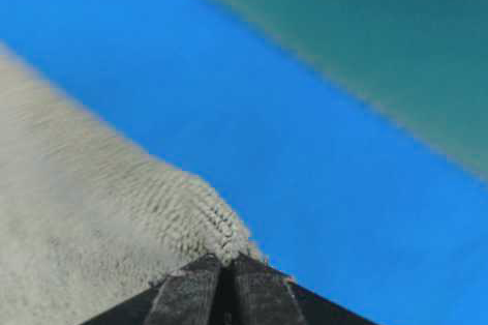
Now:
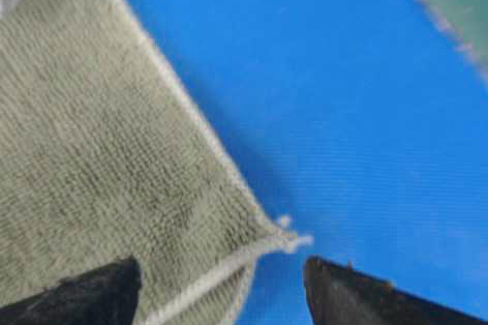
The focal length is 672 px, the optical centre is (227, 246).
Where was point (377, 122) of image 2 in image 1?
[345, 181]
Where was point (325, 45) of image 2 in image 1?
[306, 147]
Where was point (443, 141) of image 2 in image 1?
[386, 183]
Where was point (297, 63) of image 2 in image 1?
[292, 160]
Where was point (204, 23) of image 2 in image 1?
[236, 151]
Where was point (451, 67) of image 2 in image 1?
[381, 143]
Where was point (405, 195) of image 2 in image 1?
[371, 216]
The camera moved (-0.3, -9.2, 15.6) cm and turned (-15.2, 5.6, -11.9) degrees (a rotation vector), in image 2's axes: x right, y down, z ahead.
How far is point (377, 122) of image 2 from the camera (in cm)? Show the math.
Match in image 1: (345, 181)
Lens distortion: small
With the camera's turn undone = (345, 181) rotated by (15.2, -5.6, 11.9) degrees = (314, 16)
Parallax in y = 16 - 122 = -106 px
Pixels from centre = 16 - 246 = -230 px
Depth = (focal length * move down - pixels from centre * move ahead) / parallax = (672 * (-9.2) - (-230) * 15.6) / (-106) = (-6182.4 - (-3588)) / (-106) = -2594.4 / (-106) = 24.5 cm
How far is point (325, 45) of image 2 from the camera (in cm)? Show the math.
Match in image 1: (306, 147)
Lens distortion: small
With the camera's turn undone = (306, 147) rotated by (15.2, -5.6, 11.9) degrees = (283, -31)
Parallax in y = -31 - 45 = -76 px
Pixels from centre = -31 - 246 = -277 px
Depth = (focal length * move down - pixels from centre * move ahead) / parallax = (672 * (-9.2) - (-277) * 15.6) / (-76) = (-6182.4 - (-4321.2)) / (-76) = -1861.2 / (-76) = 24.5 cm
